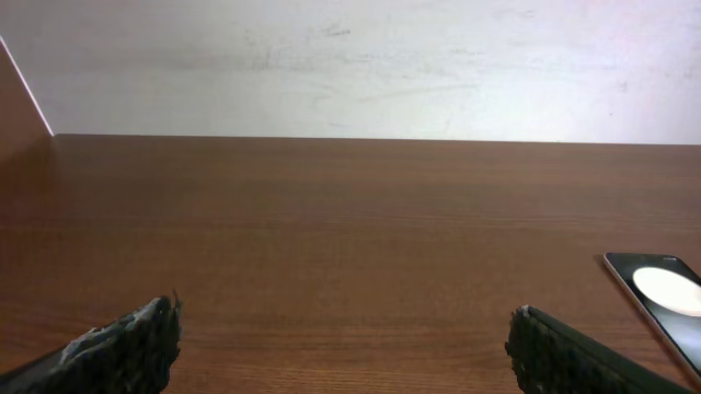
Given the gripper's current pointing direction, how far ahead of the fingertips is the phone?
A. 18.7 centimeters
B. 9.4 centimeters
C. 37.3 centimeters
A
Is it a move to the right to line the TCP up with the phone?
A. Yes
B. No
A
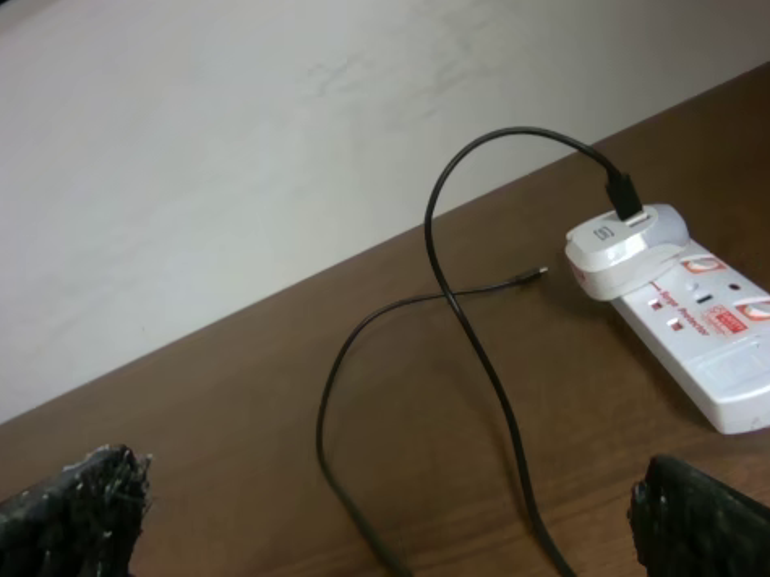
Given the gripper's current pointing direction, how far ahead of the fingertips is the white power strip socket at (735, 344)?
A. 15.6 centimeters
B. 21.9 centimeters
A
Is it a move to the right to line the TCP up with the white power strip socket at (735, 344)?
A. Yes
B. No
A
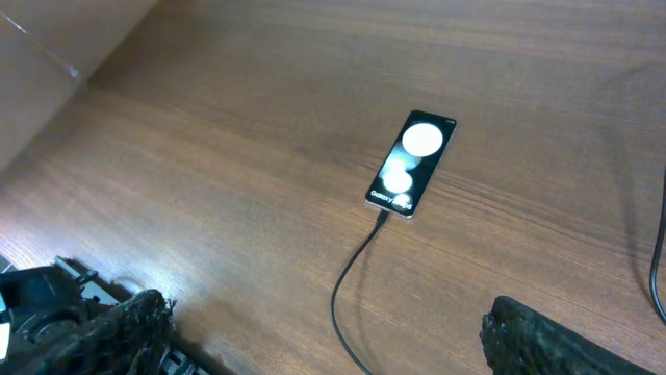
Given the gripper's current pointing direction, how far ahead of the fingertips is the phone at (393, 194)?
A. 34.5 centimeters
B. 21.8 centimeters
A
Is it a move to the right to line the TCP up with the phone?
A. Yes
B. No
A
